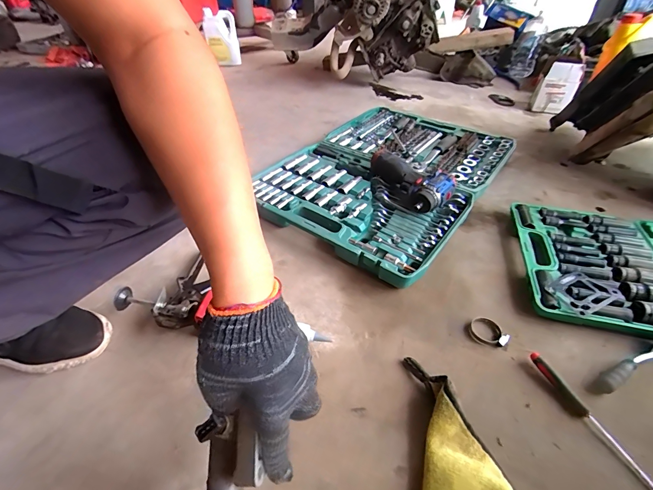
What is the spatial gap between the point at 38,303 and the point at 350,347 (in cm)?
41.8

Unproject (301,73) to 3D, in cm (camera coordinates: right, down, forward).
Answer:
(-12.7, -87.3, 166.5)

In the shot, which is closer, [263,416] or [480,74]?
[263,416]

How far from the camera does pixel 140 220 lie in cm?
32.3

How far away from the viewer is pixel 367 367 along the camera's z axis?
475mm

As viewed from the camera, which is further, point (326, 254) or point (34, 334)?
point (326, 254)

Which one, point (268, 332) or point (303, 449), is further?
point (303, 449)

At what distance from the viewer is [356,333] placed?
51.5 cm

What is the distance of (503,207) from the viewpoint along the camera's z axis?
761mm

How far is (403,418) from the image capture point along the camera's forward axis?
421 millimetres

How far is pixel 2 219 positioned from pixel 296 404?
1.097 ft

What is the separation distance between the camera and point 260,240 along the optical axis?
0.960 ft

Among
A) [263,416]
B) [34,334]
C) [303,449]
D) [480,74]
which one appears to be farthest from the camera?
[480,74]

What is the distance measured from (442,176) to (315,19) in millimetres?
1043

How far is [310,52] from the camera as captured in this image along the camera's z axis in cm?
178.8

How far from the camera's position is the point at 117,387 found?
0.449 meters

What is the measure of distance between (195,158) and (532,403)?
500 mm

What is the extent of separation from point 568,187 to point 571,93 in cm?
59.5

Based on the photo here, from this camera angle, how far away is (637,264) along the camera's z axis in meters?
0.575

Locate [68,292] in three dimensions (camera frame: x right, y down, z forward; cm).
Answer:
(-33.3, 6.1, 42.3)

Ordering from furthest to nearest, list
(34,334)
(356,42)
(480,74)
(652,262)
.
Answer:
1. (480,74)
2. (356,42)
3. (652,262)
4. (34,334)

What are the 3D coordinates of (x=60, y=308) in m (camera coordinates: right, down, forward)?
(-0.347, 0.083, 0.427)

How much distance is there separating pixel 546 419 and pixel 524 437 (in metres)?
0.042
